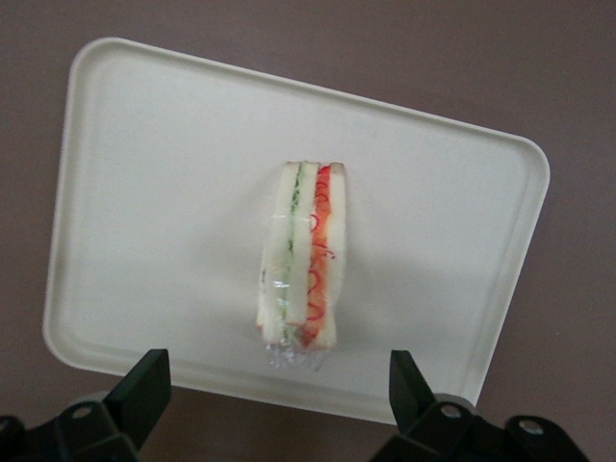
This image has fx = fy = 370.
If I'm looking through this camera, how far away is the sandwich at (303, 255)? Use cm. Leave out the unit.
23.0

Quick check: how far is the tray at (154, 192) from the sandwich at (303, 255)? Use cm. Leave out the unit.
14.7

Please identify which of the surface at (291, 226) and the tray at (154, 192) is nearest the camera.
surface at (291, 226)

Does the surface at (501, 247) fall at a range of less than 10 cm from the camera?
No

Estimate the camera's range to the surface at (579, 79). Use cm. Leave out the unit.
29.6

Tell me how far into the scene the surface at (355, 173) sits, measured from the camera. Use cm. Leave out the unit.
30.1

